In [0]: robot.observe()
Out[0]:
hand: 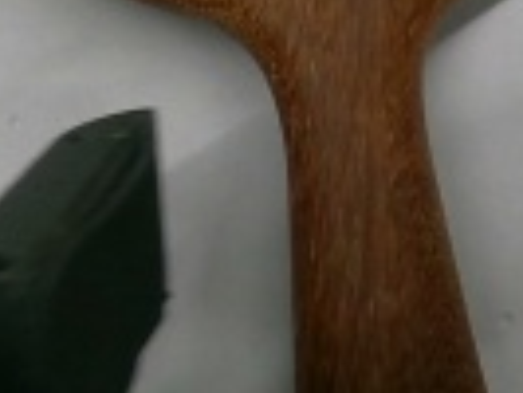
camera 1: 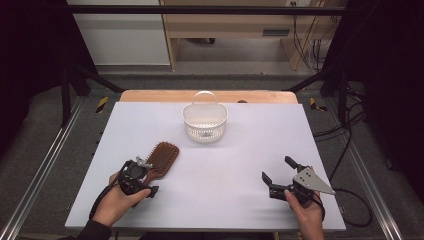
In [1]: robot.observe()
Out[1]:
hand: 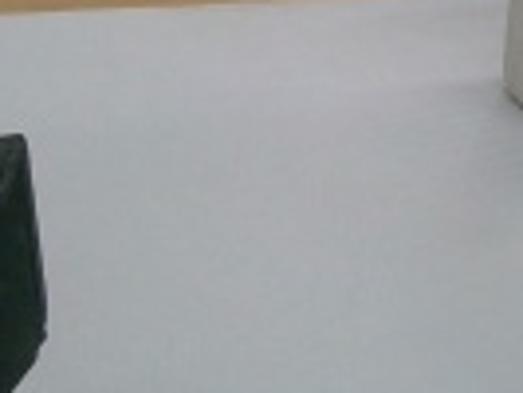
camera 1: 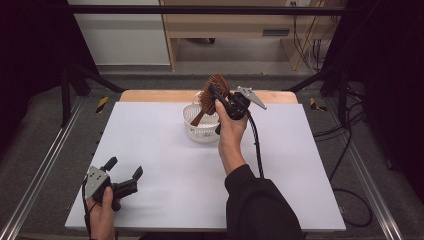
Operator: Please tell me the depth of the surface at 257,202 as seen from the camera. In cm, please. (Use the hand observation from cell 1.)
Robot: approximately 28.4 cm
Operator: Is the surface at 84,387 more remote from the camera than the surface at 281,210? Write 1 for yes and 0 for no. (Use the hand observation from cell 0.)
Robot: 0
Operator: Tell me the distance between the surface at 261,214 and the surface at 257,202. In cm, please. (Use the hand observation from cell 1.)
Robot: approximately 0.7 cm
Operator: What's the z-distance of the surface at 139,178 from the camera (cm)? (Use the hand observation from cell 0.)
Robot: approximately 8.4 cm
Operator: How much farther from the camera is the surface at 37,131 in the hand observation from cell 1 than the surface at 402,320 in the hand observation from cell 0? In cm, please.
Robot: 22.6 cm
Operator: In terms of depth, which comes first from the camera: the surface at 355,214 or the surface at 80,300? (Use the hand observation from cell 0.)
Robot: the surface at 80,300
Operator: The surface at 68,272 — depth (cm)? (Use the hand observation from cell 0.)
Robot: approximately 7.0 cm
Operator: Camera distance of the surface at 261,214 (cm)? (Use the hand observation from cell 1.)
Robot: approximately 27.8 cm
